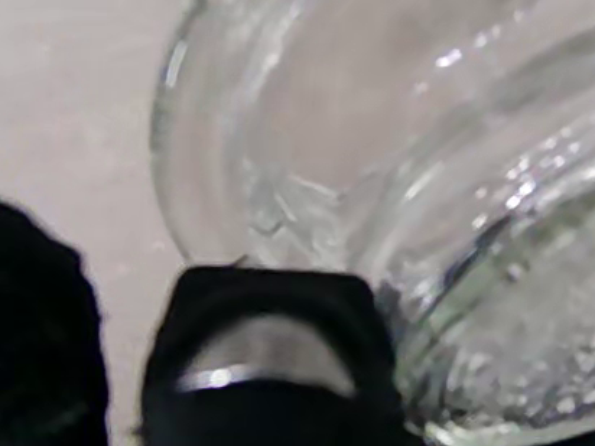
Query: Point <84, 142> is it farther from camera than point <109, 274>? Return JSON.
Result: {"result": false}
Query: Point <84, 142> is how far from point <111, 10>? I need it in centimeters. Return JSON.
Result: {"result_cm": 4.2}
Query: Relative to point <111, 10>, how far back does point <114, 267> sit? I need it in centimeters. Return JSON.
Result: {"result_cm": 7.4}
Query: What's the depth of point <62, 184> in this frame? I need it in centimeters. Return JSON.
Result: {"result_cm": 21.5}
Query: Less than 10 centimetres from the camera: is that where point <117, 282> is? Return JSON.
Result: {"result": false}
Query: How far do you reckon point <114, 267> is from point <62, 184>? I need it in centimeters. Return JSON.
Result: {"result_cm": 4.2}
